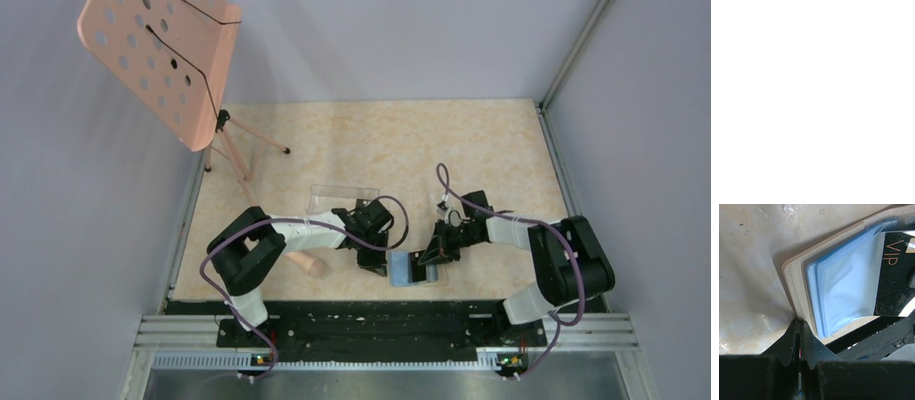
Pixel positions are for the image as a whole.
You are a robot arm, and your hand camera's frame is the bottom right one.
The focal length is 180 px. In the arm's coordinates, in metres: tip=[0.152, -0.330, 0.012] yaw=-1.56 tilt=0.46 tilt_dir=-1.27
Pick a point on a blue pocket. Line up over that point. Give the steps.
Blue pocket: pixel (845, 289)
Where the gripper would land: (797, 322)
Offset right in the picture ≈ 0.038 m
Offset up in the picture ≈ 0.030 m
Picture right, in the arm's axes = (cos(yaw), sin(yaw)) = (cos(-1.56), sin(-1.56)) = (0.011, -1.000)
Picture up, in the arm's axes = (-sin(yaw), cos(yaw)) = (1.000, 0.011)
Move = offset right × picture right + offset up × picture up = 0.038 × (0.011, -1.000) + 0.030 × (1.000, 0.011) = (0.030, -0.038) m
New position = tip + move = (0.152, -0.330) + (0.030, -0.038) = (0.182, -0.368) m
Distance to move = √(0.030² + (-0.038)²) = 0.048 m
Lined up already (within 0.02 m)? 0.048 ≥ 0.02, so no
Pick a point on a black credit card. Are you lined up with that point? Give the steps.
Black credit card: pixel (900, 273)
Where the gripper would land: (797, 322)
Offset right in the picture ≈ 0.076 m
Offset up in the picture ≈ 0.042 m
Picture right, in the arm's axes = (cos(yaw), sin(yaw)) = (cos(-1.56), sin(-1.56)) = (0.011, -1.000)
Picture up, in the arm's axes = (-sin(yaw), cos(yaw)) = (1.000, 0.011)
Move = offset right × picture right + offset up × picture up = 0.076 × (0.011, -1.000) + 0.042 × (1.000, 0.011) = (0.043, -0.076) m
New position = tip + move = (0.152, -0.330) + (0.043, -0.076) = (0.195, -0.406) m
Distance to move = √(0.043² + (-0.076)²) = 0.087 m
Lined up (within 0.02 m)? 0.087 ≥ 0.02, so no
